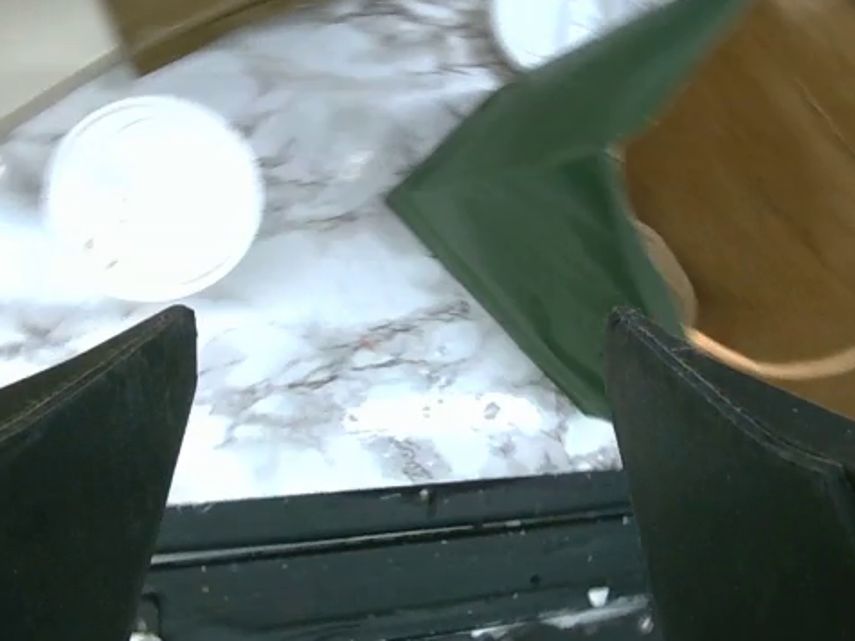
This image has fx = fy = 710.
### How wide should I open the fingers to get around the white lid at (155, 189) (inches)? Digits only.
3.2

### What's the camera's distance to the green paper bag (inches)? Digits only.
11.2

